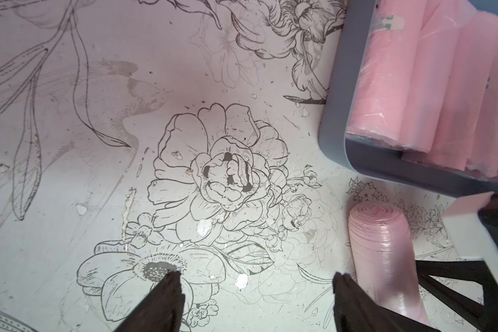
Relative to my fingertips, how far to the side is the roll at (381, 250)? Right: 4.1 in.
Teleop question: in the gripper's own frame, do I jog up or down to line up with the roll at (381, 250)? Down.
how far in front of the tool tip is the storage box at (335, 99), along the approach 4.7 in.
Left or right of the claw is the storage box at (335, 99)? Right.
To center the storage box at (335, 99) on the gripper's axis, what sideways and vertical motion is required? Right: 2.4 in, up: 1.8 in.
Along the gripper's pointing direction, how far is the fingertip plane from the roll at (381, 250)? 3.1 in.
